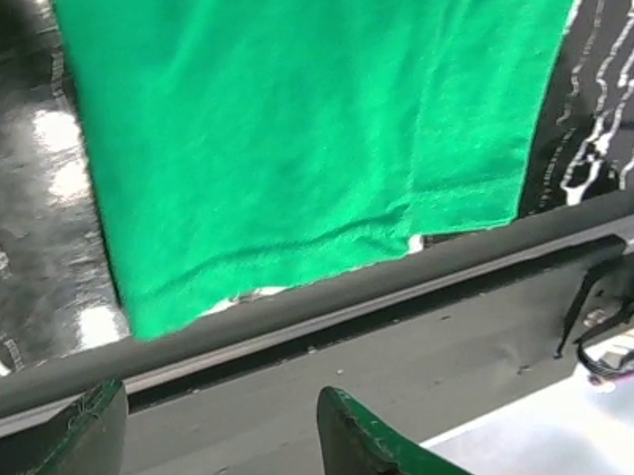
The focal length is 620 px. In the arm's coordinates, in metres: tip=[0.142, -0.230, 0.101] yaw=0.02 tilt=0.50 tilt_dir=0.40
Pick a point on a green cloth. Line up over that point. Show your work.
Green cloth: at (270, 83)
Where the gripper would land: (107, 229)
Gap right in the picture ≈ 0.060 m
Gap up in the picture ≈ 0.042 m
Picture right, in the arm's axes = (cos(yaw), sin(yaw)) = (cos(0.02), sin(0.02)) = (1.000, 0.020)
Picture up, in the arm's axes = (-sin(yaw), cos(yaw)) = (-0.020, 1.000)
Move = gap right × picture right + gap up × picture up = 0.060 × (1.000, 0.020) + 0.042 × (-0.020, 1.000) = (0.059, 0.043) m
New position = tip + move = (0.142, -0.230) + (0.059, 0.043) = (0.201, -0.187) m
Length of the move = √(0.059² + 0.043²) = 0.073 m
Lined up to begin with (within 0.02 m)? 0.073 ≥ 0.02, so no
